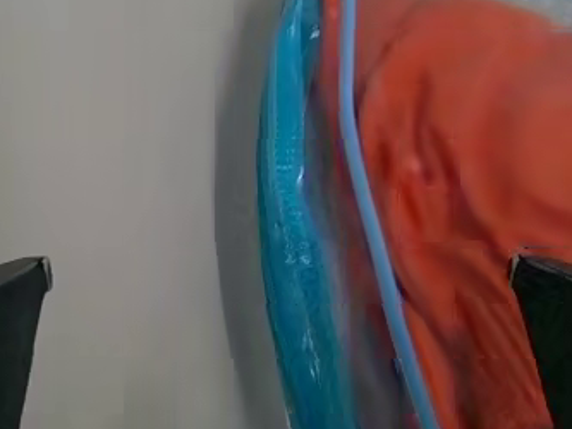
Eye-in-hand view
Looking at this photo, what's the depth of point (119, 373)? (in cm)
14 cm.
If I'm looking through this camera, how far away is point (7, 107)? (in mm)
167 mm.
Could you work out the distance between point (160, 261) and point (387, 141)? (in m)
0.06 m.
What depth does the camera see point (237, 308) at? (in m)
0.16 m.
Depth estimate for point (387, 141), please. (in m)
0.17 m.
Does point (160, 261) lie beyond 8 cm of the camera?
Yes.
